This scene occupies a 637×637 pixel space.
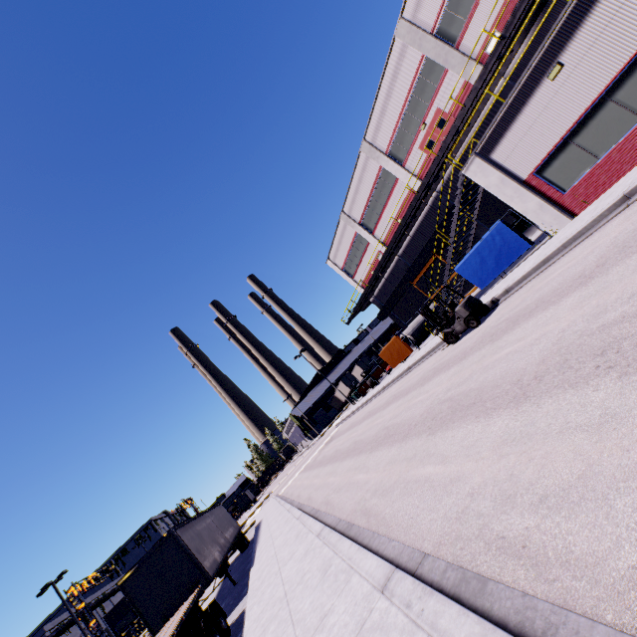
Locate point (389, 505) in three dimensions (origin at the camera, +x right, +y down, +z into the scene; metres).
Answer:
(1.51, 3.95, 6.74)

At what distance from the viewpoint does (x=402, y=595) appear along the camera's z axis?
356cm

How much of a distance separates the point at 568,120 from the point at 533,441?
1290 cm

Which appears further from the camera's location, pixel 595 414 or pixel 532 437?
pixel 532 437

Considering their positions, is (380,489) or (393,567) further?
(380,489)

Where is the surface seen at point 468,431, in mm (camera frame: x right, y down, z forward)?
(2950, 2225, 6273)

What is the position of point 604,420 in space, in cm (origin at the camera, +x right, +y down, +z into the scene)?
(314, 112, 349)

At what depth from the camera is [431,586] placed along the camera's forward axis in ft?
12.0

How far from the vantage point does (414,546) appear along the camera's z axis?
15.5 ft

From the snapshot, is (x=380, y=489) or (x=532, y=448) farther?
(x=380, y=489)

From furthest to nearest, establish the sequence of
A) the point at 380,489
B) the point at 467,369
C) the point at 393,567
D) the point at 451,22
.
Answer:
the point at 451,22
the point at 467,369
the point at 380,489
the point at 393,567

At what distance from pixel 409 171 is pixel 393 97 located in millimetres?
5308

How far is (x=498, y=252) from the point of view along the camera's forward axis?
16.1m

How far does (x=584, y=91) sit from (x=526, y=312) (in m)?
8.17

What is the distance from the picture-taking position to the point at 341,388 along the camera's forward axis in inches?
2516

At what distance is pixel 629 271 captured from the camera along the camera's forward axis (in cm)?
576

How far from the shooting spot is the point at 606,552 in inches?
96.0

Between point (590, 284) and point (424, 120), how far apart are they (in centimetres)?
2074

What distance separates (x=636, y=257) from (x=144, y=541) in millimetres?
98256

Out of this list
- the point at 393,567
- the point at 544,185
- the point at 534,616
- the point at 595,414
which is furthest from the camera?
the point at 544,185

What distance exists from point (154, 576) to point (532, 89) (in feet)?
79.4

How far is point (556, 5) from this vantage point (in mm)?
15289

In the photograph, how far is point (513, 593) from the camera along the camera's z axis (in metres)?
2.74
